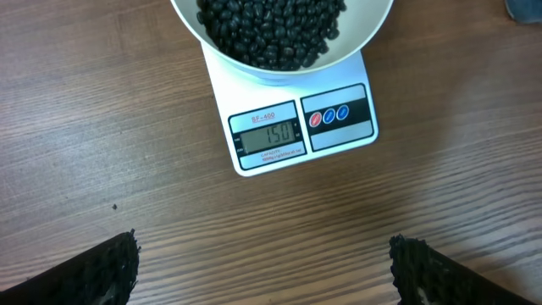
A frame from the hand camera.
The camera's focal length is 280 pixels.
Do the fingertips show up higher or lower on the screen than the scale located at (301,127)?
lower
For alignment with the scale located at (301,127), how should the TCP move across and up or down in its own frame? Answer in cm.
3.0 to the right / 2.5 down
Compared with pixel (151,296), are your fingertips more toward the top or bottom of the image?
top
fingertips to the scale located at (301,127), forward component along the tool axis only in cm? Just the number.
18.6
